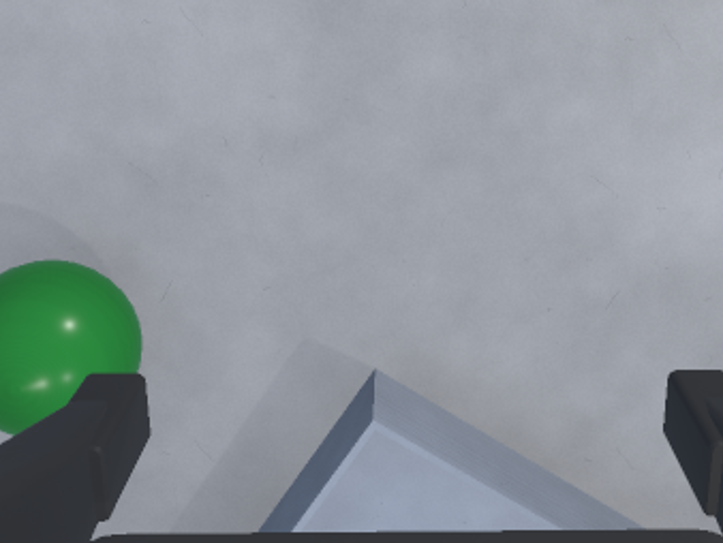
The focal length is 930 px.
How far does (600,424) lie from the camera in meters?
0.34

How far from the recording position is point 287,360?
1.113 feet

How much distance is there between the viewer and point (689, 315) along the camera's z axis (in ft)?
1.08

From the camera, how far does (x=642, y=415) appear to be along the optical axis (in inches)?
13.49

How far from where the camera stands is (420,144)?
1.017 ft

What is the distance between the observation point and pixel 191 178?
1.039 feet

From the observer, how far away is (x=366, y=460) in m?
0.35

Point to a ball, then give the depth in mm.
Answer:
[41, 340], 281 mm

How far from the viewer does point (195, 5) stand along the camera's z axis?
0.973 feet
